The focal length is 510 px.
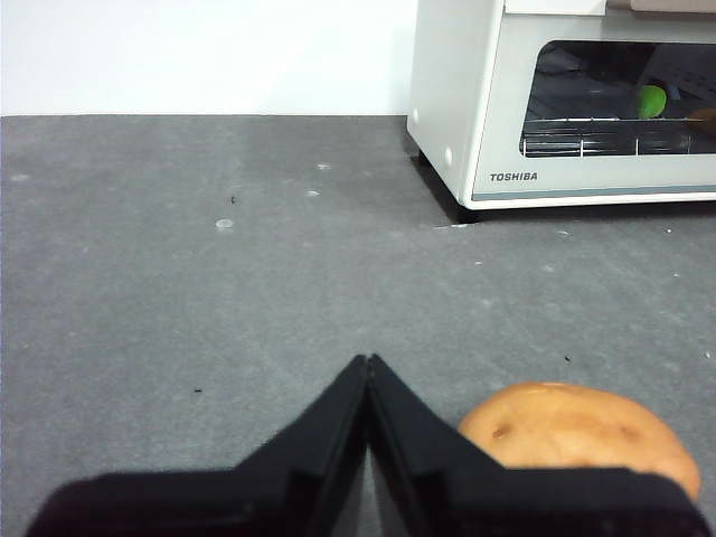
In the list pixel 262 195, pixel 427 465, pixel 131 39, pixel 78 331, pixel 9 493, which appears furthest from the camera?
pixel 131 39

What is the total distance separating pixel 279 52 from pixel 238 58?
5.3 cm

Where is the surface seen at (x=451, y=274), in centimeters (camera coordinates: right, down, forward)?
(6.3, 0.4, 38.0)

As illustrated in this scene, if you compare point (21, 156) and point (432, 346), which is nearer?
point (432, 346)

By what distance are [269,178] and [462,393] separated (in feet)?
1.060

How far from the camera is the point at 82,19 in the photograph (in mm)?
618

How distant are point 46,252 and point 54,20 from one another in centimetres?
39.6

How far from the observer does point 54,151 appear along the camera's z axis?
0.551 m

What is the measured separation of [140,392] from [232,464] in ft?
0.234

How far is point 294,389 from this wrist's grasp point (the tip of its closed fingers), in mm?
163

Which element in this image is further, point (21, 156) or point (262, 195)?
point (21, 156)

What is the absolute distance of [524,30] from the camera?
0.353 m

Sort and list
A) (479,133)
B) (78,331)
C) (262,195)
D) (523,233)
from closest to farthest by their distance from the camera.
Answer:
(78,331) < (479,133) < (523,233) < (262,195)

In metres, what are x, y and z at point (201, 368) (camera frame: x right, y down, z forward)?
(-0.093, 0.056, 0.286)

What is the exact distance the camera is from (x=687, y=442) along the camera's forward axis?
0.848 ft

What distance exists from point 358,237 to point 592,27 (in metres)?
0.228

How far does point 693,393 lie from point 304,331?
0.745ft

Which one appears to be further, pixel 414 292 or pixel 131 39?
pixel 131 39

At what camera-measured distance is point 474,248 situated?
1.358 ft

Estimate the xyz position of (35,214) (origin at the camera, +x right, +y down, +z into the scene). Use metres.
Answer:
(-0.279, -0.046, 0.429)

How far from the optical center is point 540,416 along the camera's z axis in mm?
198

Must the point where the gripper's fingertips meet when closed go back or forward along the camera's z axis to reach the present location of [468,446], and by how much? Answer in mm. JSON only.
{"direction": "back", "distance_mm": 39}

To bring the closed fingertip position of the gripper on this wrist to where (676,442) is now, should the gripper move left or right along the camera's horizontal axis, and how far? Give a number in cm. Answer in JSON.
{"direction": "right", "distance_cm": 11.8}

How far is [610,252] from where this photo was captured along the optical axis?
16.54 inches

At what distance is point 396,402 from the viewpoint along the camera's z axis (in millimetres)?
101

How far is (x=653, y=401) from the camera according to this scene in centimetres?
28.2

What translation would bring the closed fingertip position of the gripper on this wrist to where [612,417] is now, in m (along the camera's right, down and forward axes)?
(0.094, 0.028, 0.074)
